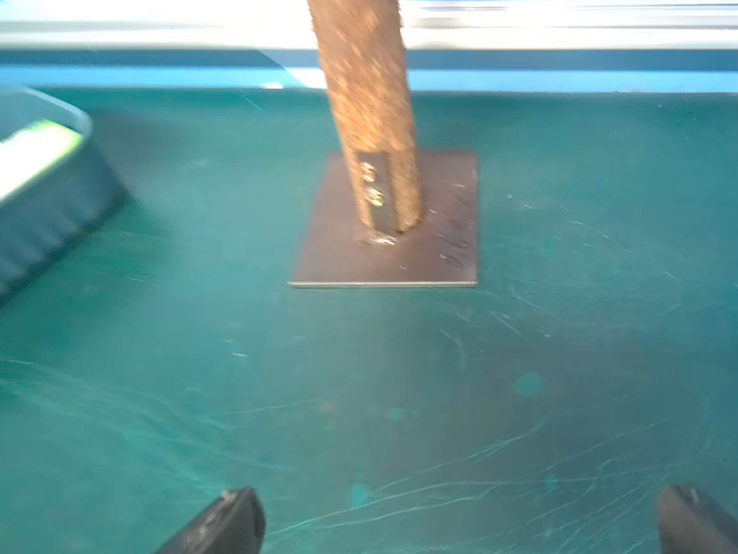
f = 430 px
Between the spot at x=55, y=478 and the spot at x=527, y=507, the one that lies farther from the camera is the spot at x=55, y=478.
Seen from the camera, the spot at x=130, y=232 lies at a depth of 0.421m.
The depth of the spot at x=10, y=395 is 0.342m.
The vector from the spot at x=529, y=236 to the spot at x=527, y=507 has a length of 0.191m.
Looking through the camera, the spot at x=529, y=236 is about 0.335m away.
